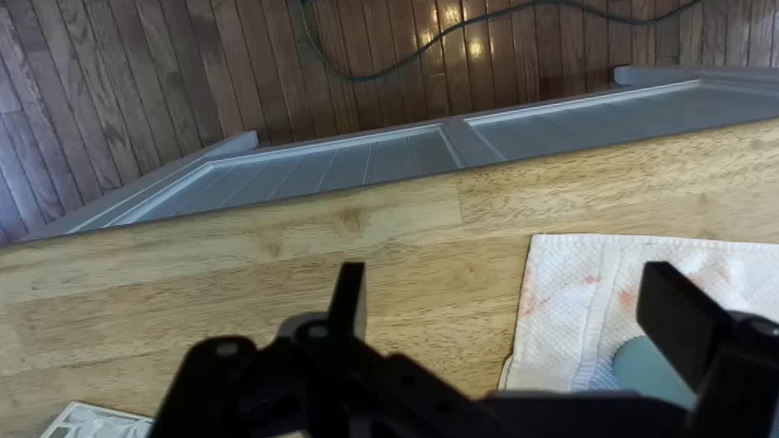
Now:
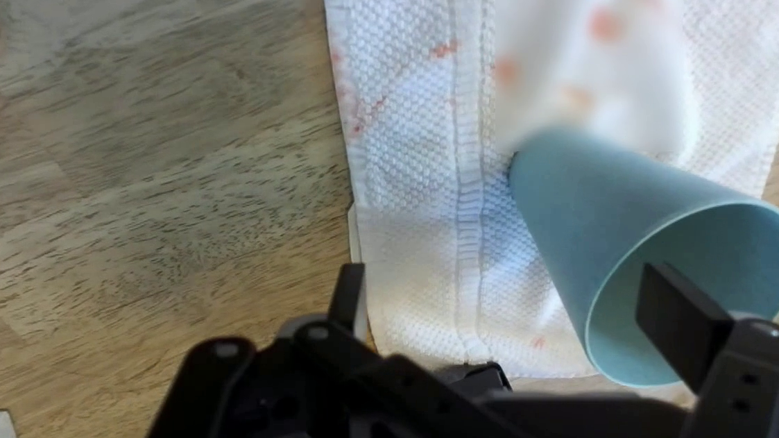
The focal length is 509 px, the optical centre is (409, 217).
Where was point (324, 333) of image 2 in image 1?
on the gripper
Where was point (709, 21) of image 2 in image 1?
[760, 293]
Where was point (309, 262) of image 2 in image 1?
[469, 386]
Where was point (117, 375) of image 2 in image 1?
hidden
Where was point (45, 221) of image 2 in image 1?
hidden
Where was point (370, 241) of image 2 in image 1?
[513, 382]
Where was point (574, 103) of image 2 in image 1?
hidden
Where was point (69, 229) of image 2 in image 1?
hidden
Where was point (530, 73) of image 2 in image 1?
hidden
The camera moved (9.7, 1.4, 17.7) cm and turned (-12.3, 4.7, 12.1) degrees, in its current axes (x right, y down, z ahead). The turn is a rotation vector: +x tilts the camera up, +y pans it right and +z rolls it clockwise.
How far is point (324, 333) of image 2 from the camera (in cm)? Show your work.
In image 1: it moves with the camera, so can't triangulate
Depth by eye ≈ 11.5 cm
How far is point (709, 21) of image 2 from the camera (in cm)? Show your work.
In image 1: (760, 293)
Lens distortion: small
Without the rotation = (760, 293) rotated by (12.3, -4.7, -12.1) degrees = (700, 115)
Shift in y = 115 - 21 = 94 px
Pixels from centre = 115 - 217 = -102 px
Depth = (focal length × move down - pixels from centre × move ahead) / shift = (509 × 1.4 - (-102) × 17.7) / 94 = (712.6 - (-1805.4)) / 94 = 2518 / 94 = 26.8 cm
